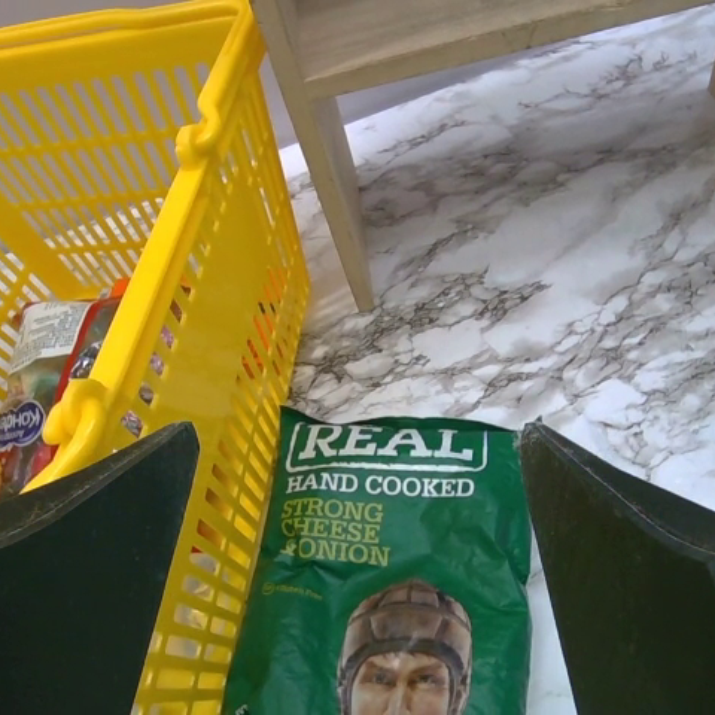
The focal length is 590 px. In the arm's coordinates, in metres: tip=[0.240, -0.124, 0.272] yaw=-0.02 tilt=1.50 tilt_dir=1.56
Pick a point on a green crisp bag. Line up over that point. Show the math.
Green crisp bag: at (388, 609)
Spot straight below the gripper: (442, 619)
Error right in the picture ≈ -0.031 m
Error up in the picture ≈ 0.007 m
Picture right, in the arm's axes = (cos(yaw), sin(yaw)) = (cos(-0.02), sin(-0.02)) = (1.000, -0.020)
Picture up, in the arm's axes = (-sin(yaw), cos(yaw)) = (0.020, 1.000)
Move = error right × picture right + error up × picture up = -0.031 × (1.000, -0.020) + 0.007 × (0.020, 1.000) = (-0.031, 0.008) m
New position = tip + move = (0.240, -0.124) + (-0.031, 0.008) = (0.209, -0.116) m
Distance to move = √((-0.031)² + 0.008²) = 0.032 m
Lined up before the move (within 0.02 m)? 0.032 ≥ 0.02, so no
